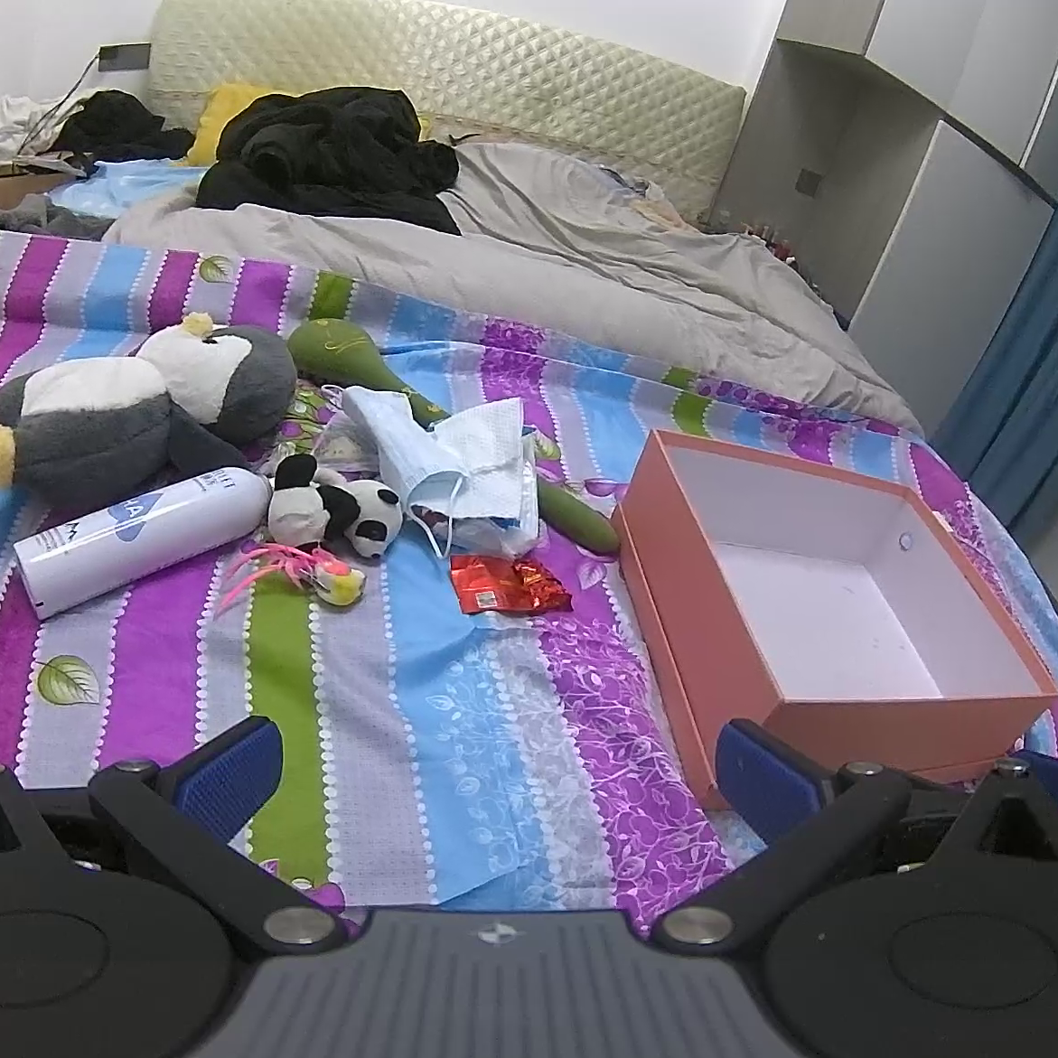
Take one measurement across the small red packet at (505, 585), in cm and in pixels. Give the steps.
Real span ≈ 9.3 cm
Edges: (453, 585), (561, 585)
Span in the image = 561 − 453 = 108 px
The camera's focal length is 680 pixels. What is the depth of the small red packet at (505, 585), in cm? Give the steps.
Depth = focal length × real span ÷ span in the image = 680 × 9.3 ÷ 108 = 58.6 cm
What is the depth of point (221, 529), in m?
0.511
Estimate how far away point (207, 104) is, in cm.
148.2
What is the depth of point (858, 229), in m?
1.856
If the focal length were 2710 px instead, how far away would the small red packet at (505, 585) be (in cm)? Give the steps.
Depth = focal length × real span ÷ span in the image = 2710 × 9.3 ÷ 108 = 233.4 cm
